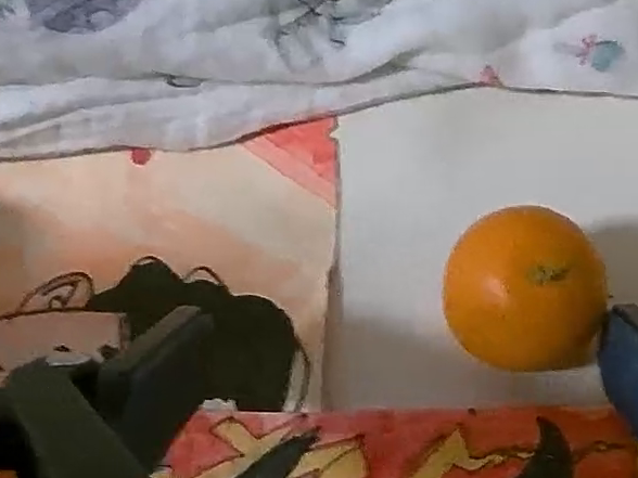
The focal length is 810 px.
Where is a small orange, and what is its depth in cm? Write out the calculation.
Pixel: (525, 279)
Endpoints: (525, 206), (525, 371)
Size in the image = 371 - 206 = 165 px
True size ≈ 3.2 cm
Distance from the camera = focal length * true size / size in the image = 810 * 3.2 / 165 = 15.7 cm
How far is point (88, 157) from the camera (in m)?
0.236
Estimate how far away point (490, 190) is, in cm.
20.1
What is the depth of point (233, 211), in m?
0.213
